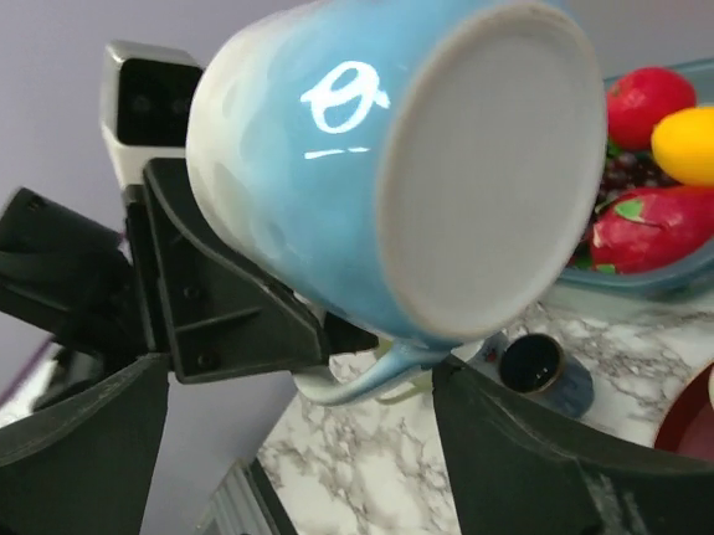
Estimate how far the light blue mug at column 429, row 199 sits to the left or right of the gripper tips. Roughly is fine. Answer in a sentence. The lateral shift required before the jaws line up with the light blue mug at column 429, row 199 is 1 in to the right.
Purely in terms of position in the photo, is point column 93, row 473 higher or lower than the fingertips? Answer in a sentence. In the photo, point column 93, row 473 appears lower than the fingertips.
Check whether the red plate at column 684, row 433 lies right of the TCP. yes
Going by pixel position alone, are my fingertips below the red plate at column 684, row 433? No.
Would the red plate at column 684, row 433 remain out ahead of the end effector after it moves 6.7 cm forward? yes
